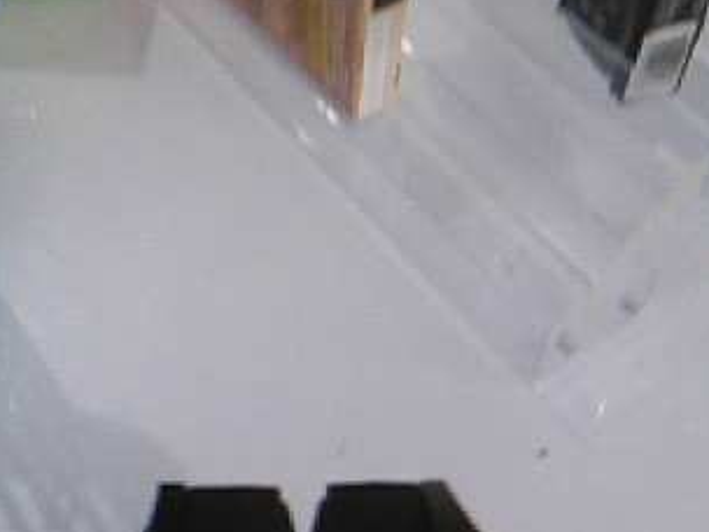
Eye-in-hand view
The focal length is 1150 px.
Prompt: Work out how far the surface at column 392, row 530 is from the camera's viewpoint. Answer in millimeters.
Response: 107

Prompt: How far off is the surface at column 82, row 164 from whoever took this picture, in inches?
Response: 18.7

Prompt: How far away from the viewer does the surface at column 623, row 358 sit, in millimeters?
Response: 434

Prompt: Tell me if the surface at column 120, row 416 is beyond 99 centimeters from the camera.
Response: no

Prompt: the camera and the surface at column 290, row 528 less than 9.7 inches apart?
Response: yes

